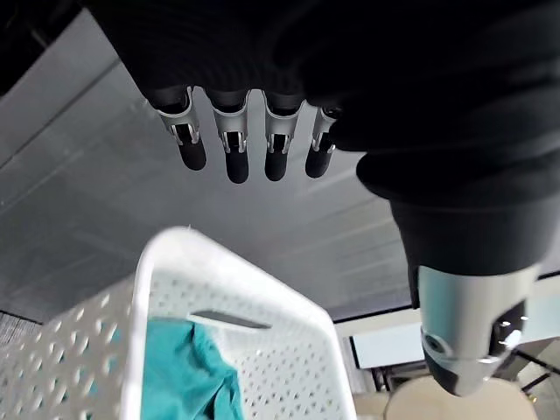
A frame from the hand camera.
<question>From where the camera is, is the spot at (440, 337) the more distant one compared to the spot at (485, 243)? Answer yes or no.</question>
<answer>Yes.</answer>
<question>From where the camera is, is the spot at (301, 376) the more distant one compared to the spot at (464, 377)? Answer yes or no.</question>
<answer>Yes.</answer>
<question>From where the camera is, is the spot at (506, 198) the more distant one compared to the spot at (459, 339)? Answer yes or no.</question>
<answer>No.</answer>
